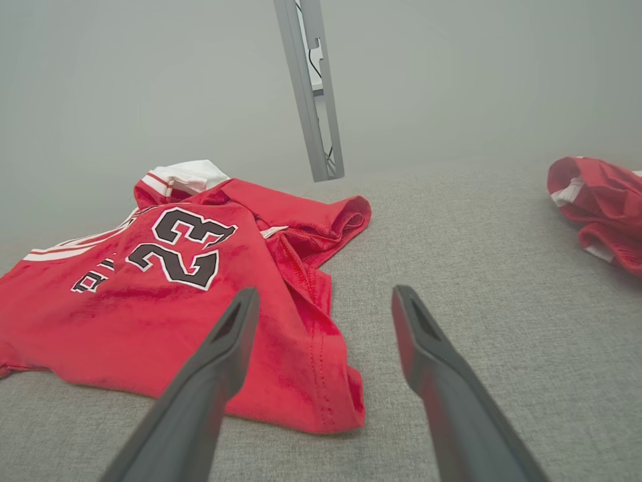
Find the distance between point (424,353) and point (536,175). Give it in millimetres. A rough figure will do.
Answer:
Roughly 339mm.
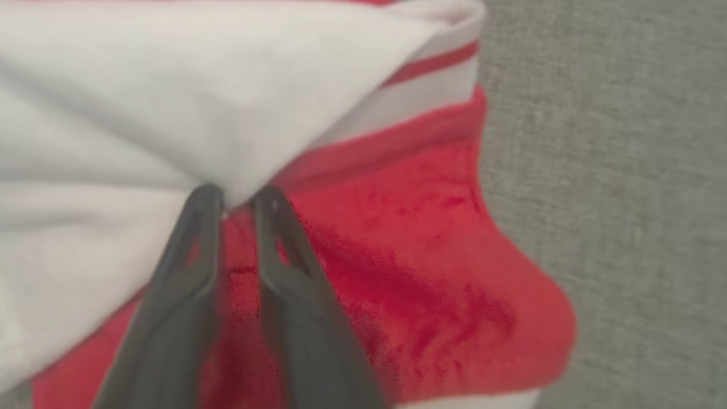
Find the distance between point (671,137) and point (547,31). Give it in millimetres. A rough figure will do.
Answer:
Roughly 37mm.
